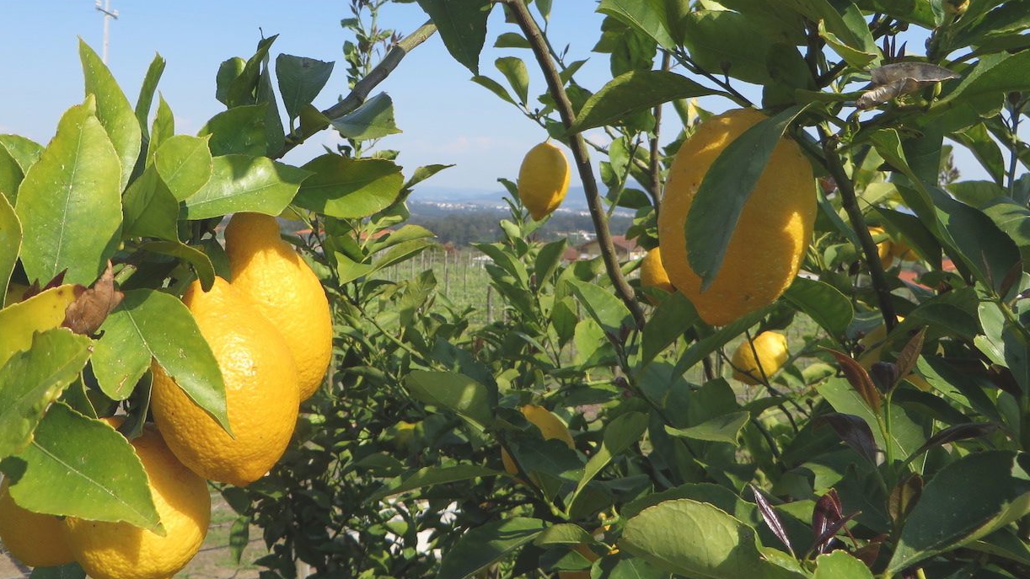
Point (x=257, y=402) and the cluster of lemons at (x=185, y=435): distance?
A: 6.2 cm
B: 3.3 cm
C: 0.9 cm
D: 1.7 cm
B

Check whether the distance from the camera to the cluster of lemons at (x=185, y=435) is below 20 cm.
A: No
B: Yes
A

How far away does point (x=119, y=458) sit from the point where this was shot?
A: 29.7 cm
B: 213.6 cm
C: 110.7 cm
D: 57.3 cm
A

